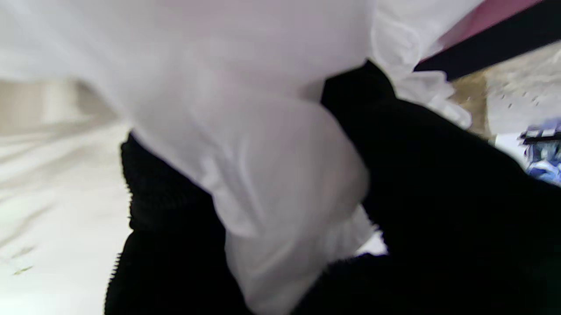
Distance between the surface at (80, 186) and the surface at (43, 229) please
Round it.
Answer: ~6 cm
Range to the surface at (89, 168)? Round it.
Answer: ~30 cm
So how far away from us is the surface at (28, 117) in this picture? Round it.
Answer: ~27 cm
the depth at the surface at (117, 217)? Round it.
Answer: ~32 cm
How much distance separates the camera from the surface at (80, 186)? Round it.
Answer: ~30 cm
